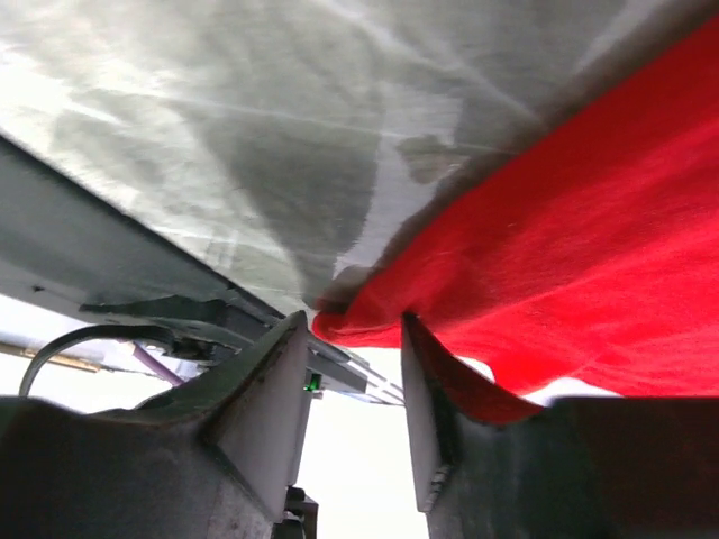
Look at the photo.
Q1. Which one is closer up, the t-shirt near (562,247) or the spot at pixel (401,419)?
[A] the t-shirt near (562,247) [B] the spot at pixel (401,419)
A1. A

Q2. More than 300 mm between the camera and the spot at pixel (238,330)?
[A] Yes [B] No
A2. B

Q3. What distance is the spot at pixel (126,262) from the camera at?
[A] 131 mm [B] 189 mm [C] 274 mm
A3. A

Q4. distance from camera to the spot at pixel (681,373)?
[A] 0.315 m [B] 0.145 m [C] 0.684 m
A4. B

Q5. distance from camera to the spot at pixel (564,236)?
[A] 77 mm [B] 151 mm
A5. A

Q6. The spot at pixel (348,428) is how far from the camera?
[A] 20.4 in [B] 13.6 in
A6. A

